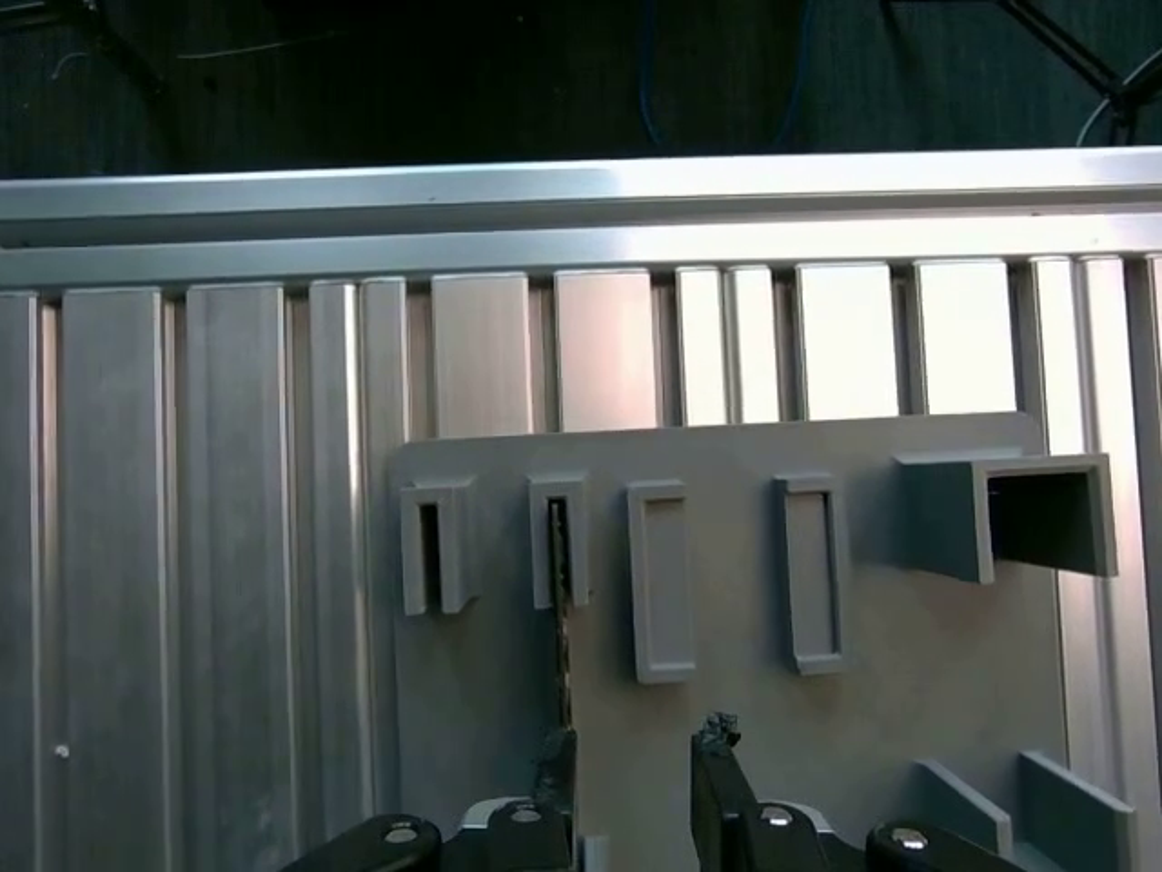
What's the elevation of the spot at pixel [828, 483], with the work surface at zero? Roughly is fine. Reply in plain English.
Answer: It's 0.02 m up.
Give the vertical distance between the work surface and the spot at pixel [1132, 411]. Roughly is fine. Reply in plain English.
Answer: Its height is 0.00 m.
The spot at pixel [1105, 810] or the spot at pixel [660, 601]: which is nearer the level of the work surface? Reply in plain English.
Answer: The spot at pixel [660, 601] is lower.
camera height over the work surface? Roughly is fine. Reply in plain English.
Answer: The camera is at 0.23 m.
